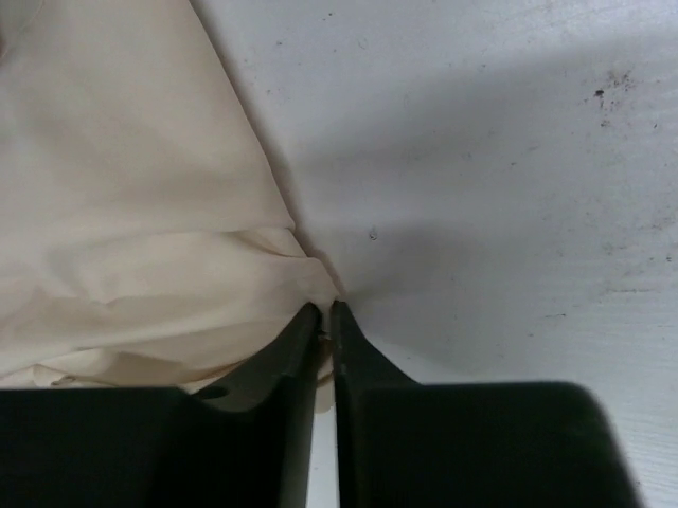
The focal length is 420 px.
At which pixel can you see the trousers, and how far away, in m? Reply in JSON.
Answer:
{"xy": [127, 191], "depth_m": 0.153}

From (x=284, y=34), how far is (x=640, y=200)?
10.3 cm

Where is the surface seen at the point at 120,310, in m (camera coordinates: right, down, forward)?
(-0.094, 0.023, 0.177)

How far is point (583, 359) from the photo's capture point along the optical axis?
11.8 cm

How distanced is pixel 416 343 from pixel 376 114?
0.076 m

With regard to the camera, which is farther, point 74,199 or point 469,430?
point 74,199

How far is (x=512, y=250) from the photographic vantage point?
0.376 ft

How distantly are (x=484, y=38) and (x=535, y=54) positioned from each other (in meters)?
0.012

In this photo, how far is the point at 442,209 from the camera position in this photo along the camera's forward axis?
119 millimetres

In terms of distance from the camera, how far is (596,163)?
9.7cm

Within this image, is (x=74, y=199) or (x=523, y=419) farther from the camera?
(x=74, y=199)

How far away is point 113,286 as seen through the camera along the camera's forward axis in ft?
0.571

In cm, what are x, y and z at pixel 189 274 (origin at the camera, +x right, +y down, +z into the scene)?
(-5.8, 0.7, 15.9)

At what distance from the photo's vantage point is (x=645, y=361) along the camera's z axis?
0.110m

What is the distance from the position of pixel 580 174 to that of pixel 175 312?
14.6 centimetres

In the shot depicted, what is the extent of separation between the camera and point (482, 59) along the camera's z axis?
100 mm

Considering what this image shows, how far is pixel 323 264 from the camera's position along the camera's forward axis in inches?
5.73

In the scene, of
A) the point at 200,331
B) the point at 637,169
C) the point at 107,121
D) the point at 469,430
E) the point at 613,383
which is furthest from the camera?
the point at 200,331
